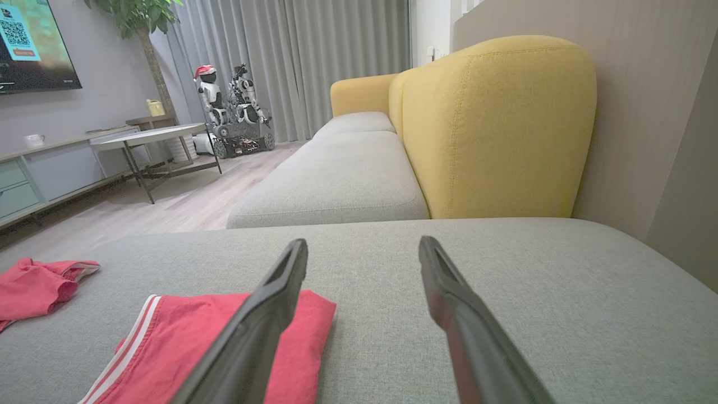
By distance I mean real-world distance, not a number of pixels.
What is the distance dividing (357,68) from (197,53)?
2.04 m

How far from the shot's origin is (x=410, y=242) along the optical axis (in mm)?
439

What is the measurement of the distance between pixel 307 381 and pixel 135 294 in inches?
12.78

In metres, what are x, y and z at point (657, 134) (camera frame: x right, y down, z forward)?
(0.494, -0.150, 0.434)

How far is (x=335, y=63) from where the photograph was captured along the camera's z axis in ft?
11.23

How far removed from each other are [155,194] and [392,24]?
10.219 feet

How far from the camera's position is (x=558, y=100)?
517mm

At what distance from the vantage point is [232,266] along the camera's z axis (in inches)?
16.60

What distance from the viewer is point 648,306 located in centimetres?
28.8

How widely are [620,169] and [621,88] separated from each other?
0.493ft

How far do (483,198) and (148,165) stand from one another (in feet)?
10.29

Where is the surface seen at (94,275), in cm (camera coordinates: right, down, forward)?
(-45.2, 8.7, 45.4)

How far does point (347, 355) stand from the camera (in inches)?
10.60

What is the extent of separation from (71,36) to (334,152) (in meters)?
2.88

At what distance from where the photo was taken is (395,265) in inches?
15.03

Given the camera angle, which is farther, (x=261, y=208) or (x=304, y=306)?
(x=261, y=208)

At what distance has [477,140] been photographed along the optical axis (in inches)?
22.24

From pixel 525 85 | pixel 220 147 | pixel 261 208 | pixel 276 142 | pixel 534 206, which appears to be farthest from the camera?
pixel 276 142

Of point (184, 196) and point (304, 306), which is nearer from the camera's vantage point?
point (304, 306)

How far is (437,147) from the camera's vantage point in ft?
2.12

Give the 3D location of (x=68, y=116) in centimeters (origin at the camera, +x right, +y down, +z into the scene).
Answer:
(-240.4, -89.4, 216.0)

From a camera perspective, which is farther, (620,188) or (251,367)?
(620,188)

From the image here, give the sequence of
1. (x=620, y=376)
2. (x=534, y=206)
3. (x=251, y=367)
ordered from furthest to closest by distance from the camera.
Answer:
(x=534, y=206) → (x=620, y=376) → (x=251, y=367)
